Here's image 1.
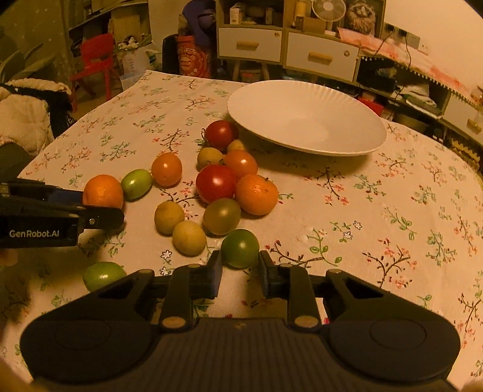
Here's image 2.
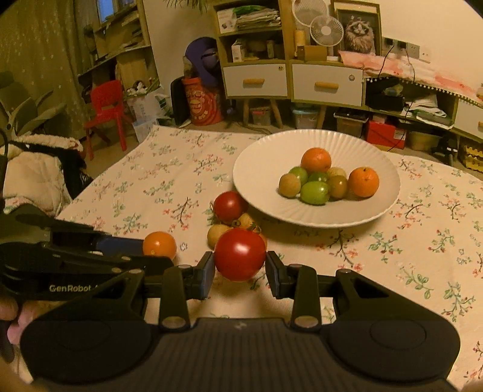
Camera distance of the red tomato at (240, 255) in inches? Approx. 5.4 inches.
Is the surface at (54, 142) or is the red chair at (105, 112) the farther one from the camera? The red chair at (105, 112).
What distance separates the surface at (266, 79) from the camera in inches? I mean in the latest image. Approx. 41.6 inches.
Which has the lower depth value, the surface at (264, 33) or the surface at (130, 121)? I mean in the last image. The surface at (264, 33).
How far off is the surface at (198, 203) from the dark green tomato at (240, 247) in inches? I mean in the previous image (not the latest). Approx. 3.2 inches.
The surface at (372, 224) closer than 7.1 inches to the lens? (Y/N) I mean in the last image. N.
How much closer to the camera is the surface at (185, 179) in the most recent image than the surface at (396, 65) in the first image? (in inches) 14.8 inches.
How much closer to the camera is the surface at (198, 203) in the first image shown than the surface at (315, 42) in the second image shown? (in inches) 28.9 inches.
